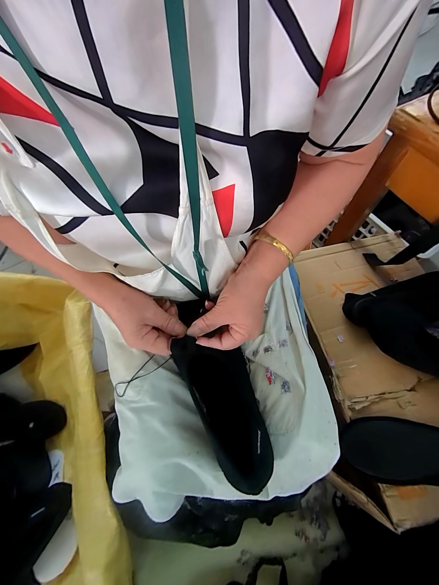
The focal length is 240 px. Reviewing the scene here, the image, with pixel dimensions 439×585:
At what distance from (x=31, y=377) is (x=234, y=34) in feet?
3.17

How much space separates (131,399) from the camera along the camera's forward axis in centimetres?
33.7

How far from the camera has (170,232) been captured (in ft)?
0.77

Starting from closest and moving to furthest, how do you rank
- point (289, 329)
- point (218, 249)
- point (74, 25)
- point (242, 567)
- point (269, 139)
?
point (74, 25) < point (269, 139) < point (218, 249) < point (289, 329) < point (242, 567)

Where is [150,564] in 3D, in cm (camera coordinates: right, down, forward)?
(-16.6, 65.9, 58.0)

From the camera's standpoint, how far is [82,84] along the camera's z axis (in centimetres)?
13.4

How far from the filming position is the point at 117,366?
0.36 metres

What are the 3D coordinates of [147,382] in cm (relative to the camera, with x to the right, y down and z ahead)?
(-10.2, 12.8, 34.0)

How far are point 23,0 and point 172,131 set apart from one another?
3.20 inches

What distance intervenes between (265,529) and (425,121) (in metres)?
0.89

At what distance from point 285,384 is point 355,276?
1.231ft

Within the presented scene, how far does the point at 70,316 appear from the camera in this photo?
2.069 feet

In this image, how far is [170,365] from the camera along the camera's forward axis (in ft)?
1.20

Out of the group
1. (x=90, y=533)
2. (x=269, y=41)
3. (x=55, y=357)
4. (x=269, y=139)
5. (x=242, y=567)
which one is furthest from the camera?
(x=55, y=357)

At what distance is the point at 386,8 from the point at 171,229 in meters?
0.20

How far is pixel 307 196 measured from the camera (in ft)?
0.94

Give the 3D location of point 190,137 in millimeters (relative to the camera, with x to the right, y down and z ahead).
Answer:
(-18, -97, 149)

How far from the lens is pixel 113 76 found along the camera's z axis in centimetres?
13.1

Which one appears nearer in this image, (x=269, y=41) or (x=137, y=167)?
(x=269, y=41)

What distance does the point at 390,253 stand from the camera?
598 millimetres

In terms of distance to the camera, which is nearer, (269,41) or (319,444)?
(269,41)

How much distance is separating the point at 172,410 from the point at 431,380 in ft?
1.59

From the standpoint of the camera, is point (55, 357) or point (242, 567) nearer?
point (242, 567)
